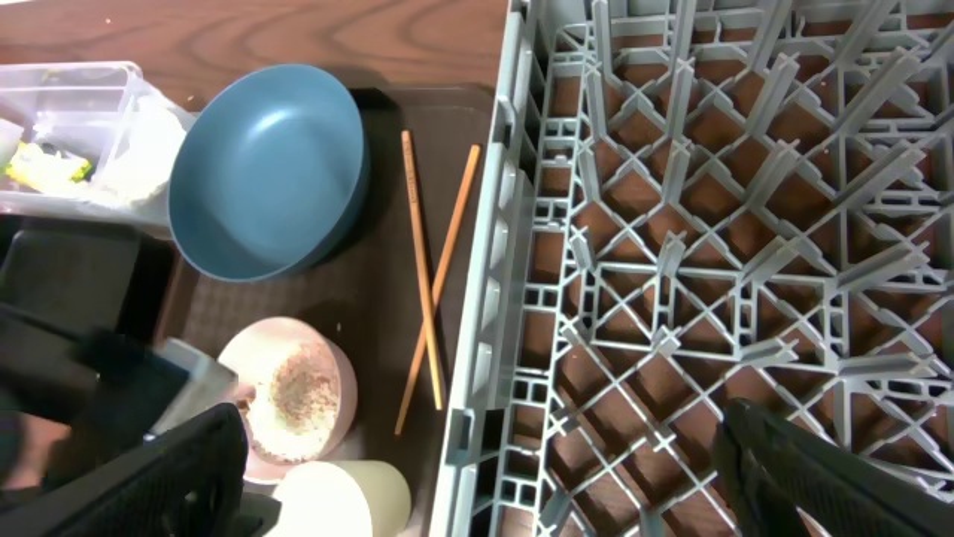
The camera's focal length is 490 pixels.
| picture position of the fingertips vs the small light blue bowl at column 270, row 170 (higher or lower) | Lower. |
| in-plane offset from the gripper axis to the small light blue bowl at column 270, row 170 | Left 0.199 metres, down 0.039 metres. |
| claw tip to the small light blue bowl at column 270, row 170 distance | 0.441 metres. |
